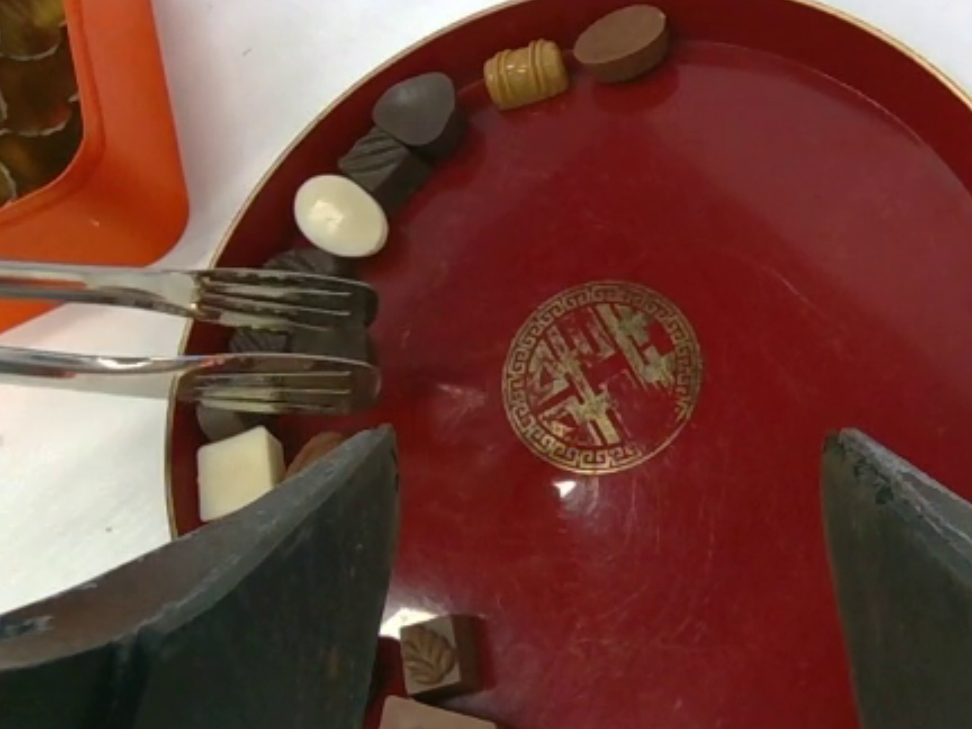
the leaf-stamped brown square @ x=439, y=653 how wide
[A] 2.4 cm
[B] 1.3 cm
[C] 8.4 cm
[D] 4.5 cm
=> [A]
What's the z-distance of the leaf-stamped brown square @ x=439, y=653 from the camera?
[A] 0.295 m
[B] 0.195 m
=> [A]
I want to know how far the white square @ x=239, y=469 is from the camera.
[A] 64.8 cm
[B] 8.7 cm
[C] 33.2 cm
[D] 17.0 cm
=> [C]
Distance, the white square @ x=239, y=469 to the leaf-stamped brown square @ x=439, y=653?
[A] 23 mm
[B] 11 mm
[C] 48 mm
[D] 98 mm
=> [D]
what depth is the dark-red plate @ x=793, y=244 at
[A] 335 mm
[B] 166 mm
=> [A]
